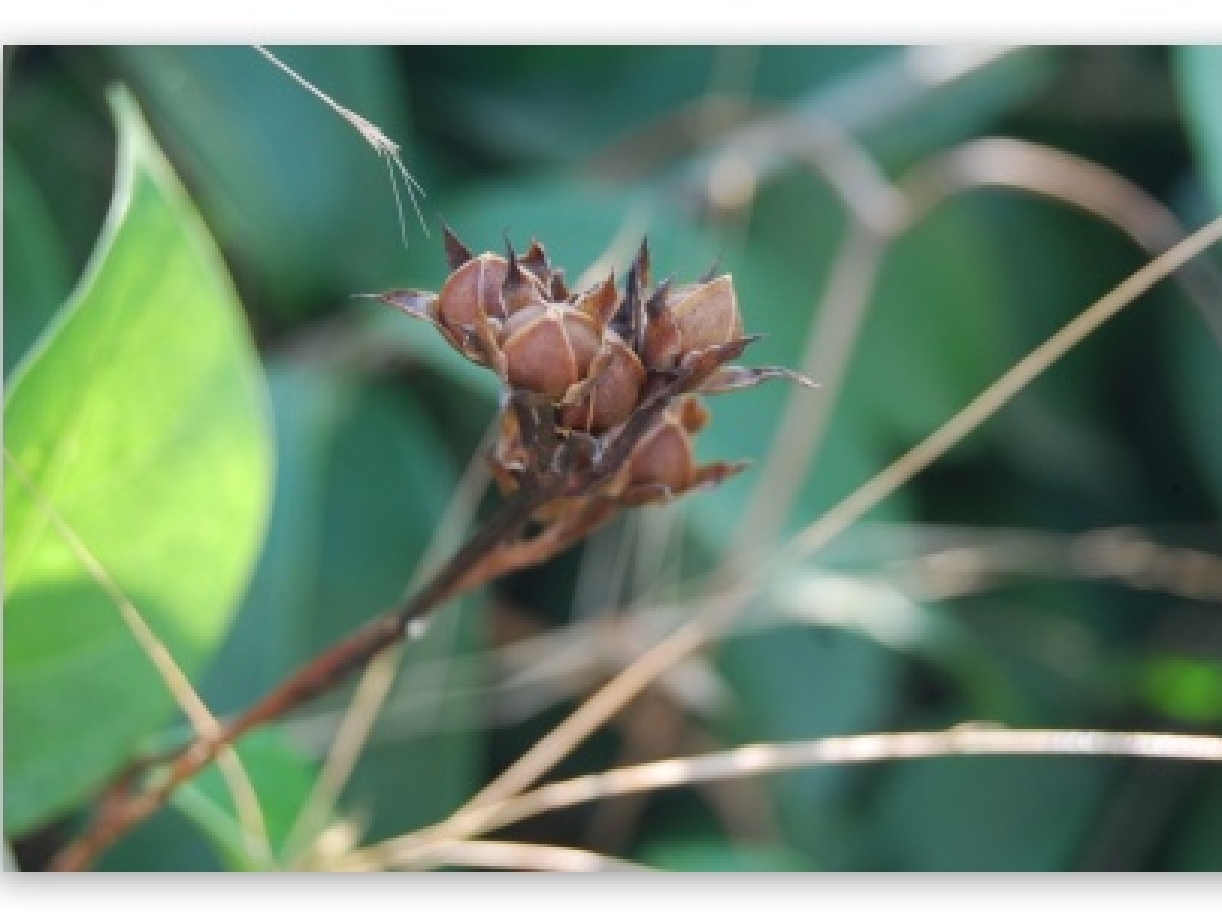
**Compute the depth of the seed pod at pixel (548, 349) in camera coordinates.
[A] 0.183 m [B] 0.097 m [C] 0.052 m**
[A]

